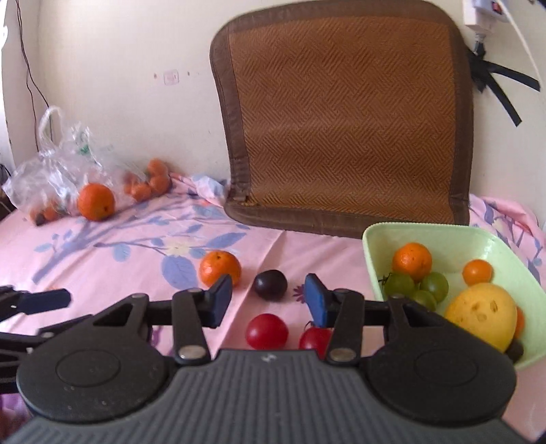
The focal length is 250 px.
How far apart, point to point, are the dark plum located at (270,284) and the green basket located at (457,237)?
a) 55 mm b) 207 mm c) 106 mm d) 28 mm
b) 207 mm

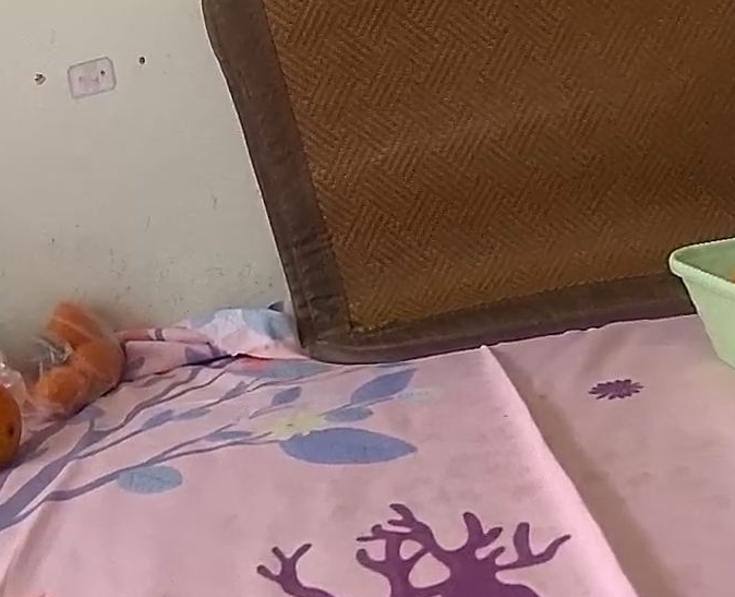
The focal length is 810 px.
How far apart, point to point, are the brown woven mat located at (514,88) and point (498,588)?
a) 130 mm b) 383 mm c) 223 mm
b) 383 mm

